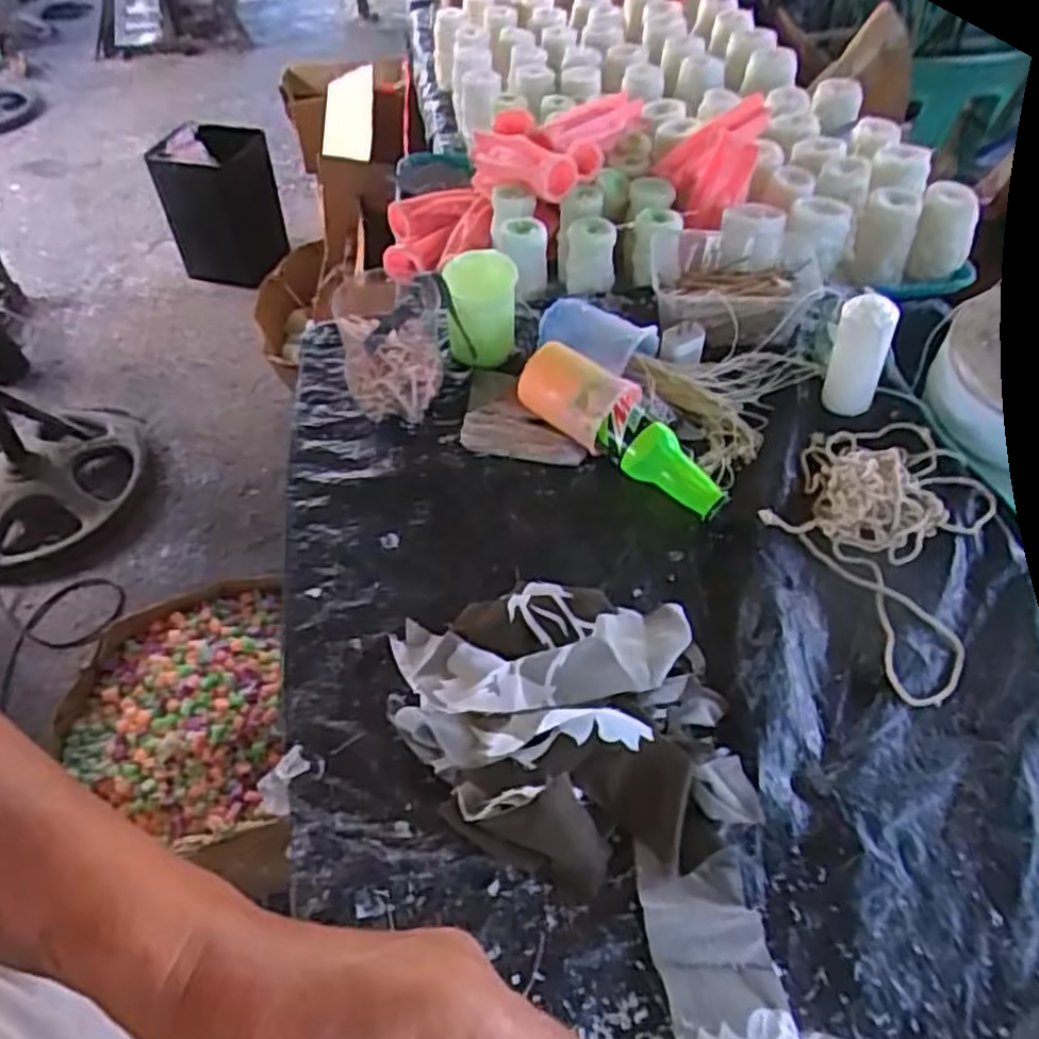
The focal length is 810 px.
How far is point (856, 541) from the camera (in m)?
0.651
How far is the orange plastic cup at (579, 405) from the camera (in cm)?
75.6
